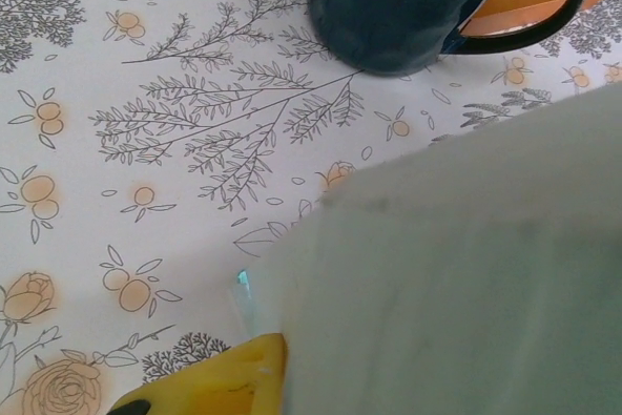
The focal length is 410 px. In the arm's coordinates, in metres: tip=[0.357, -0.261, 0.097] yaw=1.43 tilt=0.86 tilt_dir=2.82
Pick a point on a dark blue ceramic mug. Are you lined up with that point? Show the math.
Dark blue ceramic mug: pixel (389, 11)
Where the gripper would land if lowered vertically: (256, 360)
Error right in the picture ≈ 0.050 m
Error up in the picture ≈ 0.142 m
Picture right, in the arm's axes = (cos(yaw), sin(yaw)) = (cos(1.43), sin(1.43)) = (0.140, 0.990)
Picture up, in the arm's axes = (-sin(yaw), cos(yaw)) = (-0.990, 0.140)
Move = error right × picture right + error up × picture up = 0.050 × (0.140, 0.990) + 0.142 × (-0.990, 0.140) = (-0.134, 0.069) m
New position = tip + move = (0.357, -0.261) + (-0.134, 0.069) = (0.223, -0.192) m
Distance to move = √((-0.134)² + 0.069²) = 0.151 m
Lined up (within 0.02 m)? 0.151 ≥ 0.02, so no
